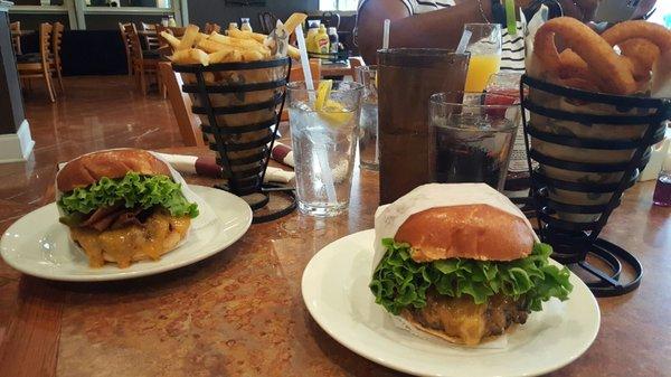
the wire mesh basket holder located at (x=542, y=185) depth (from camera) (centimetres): 60.8
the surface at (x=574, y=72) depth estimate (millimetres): 558
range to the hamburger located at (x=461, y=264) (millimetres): 487
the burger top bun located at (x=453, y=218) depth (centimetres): 50.0
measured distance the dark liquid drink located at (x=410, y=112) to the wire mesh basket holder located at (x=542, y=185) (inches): 6.5
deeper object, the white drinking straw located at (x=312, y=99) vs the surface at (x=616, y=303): white drinking straw located at (x=312, y=99)
